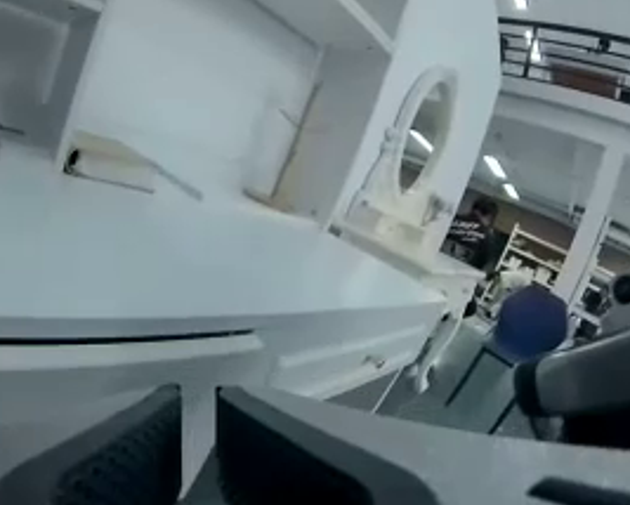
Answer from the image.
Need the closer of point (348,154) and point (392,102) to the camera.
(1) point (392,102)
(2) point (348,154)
2
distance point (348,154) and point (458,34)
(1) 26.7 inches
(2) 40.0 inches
2
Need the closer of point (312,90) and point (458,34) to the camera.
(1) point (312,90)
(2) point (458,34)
1
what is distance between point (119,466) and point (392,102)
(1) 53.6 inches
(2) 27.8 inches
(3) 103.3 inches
1
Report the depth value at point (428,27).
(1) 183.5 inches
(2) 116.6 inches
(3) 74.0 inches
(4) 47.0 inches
4
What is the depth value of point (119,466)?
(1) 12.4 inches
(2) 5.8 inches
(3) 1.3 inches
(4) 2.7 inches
4
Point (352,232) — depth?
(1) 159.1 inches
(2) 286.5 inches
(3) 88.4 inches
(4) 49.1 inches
4
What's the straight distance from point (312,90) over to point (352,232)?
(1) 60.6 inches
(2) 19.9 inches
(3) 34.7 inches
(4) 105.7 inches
2
